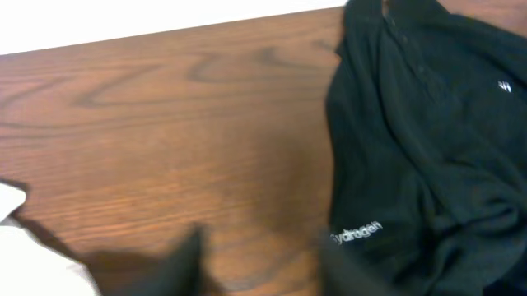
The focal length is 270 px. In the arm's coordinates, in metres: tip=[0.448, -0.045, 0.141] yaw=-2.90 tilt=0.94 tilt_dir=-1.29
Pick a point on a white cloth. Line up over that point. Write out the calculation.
White cloth: at (39, 272)
Going straight down, the gripper lands at: (271, 275)
Error right in the picture ≈ -0.204 m
Error up in the picture ≈ 0.000 m
Picture right, in the arm's axes = (cos(yaw), sin(yaw)) = (cos(-2.90), sin(-2.90)) = (-0.971, -0.239)
Picture up, in the arm's axes = (-sin(yaw), cos(yaw)) = (0.239, -0.971)
Move = error right · picture right + error up · picture up = -0.204 · (-0.971, -0.239) + 0.000 · (0.239, -0.971) = (0.198, 0.049) m
Goal = tip + move = (0.448, -0.045) + (0.198, 0.049) = (0.646, 0.004) m
Distance to move = √(0.198² + 0.049²) = 0.204 m
Lined up before the move (within 0.02 m)? 0.204 ≥ 0.02, so no
